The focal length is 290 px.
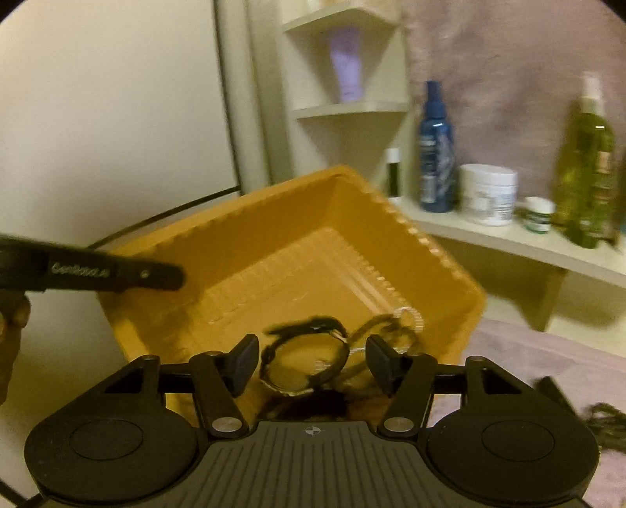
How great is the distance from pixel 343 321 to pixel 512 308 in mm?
215

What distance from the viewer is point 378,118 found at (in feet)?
1.187

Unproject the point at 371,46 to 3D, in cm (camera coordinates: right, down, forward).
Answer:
(8.3, -30.2, 30.8)

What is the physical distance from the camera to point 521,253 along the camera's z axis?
0.227 m

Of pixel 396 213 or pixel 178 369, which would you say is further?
pixel 396 213

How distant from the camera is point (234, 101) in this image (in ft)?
1.541

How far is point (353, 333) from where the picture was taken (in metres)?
0.256

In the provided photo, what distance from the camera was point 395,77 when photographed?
31.5cm

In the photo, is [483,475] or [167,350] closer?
[483,475]

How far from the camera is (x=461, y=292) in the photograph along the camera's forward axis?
0.847ft

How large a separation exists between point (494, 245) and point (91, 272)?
314 millimetres

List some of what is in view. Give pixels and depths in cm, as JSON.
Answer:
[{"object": "dark-strapped wristwatch", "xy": [305, 363], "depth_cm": 22.8}, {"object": "beads", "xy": [418, 320], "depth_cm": 28.6}, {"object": "tray", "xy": [274, 249], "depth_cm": 28.0}]

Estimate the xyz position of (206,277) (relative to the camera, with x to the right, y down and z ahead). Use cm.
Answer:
(-8.7, 0.8, 23.3)

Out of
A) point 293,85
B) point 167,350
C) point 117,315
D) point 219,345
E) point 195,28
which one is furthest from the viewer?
point 195,28

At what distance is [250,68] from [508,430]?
0.571 metres

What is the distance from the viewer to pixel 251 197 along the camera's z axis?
23.1cm

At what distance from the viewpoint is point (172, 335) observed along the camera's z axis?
20.6 cm

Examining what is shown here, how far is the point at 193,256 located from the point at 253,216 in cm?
6.0
